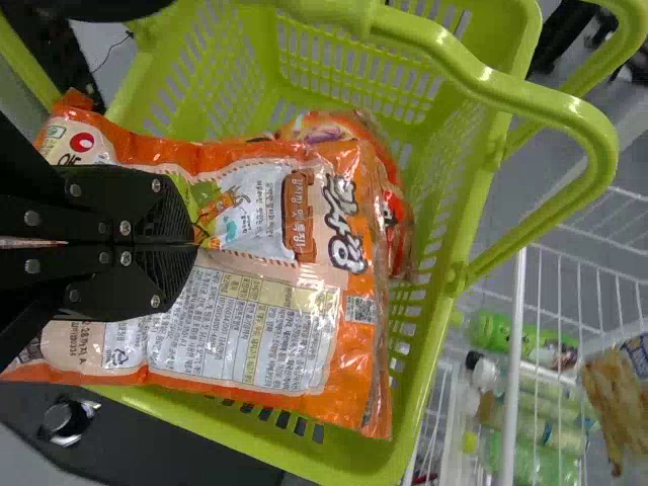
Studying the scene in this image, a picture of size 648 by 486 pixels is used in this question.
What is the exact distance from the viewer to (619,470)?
13.90 inches

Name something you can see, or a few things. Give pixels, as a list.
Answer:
- orange snack bag [254, 324]

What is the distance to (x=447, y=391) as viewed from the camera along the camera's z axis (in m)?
0.724

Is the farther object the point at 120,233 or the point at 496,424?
the point at 496,424

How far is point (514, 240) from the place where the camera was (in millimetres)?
193

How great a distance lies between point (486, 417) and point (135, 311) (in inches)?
24.08

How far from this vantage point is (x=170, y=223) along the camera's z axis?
0.155 m

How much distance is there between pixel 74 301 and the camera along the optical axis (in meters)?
0.112

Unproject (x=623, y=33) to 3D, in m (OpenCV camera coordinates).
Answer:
(0.114, -0.080, 0.153)

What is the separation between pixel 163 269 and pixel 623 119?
1.312 feet

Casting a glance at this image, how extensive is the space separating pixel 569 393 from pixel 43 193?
69.3cm

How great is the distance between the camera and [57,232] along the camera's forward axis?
10.4cm

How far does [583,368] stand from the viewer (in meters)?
0.412

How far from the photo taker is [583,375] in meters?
0.410

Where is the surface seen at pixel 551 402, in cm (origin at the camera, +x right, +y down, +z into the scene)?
(33.1, 24.2, 58.8)
